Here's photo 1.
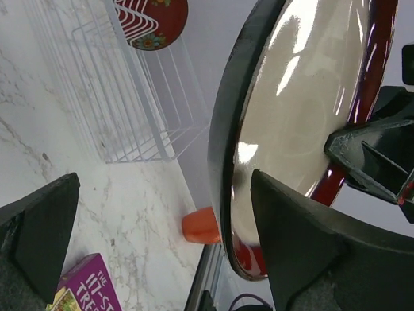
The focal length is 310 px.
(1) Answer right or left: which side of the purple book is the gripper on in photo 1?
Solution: Right
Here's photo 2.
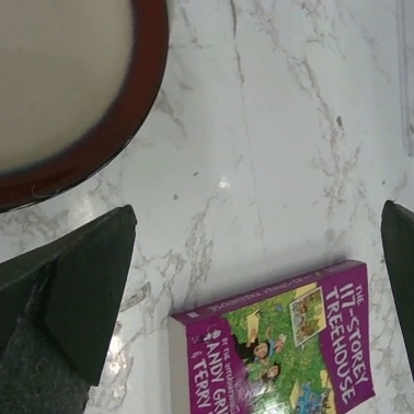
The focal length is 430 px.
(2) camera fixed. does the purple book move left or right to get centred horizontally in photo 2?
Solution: Left
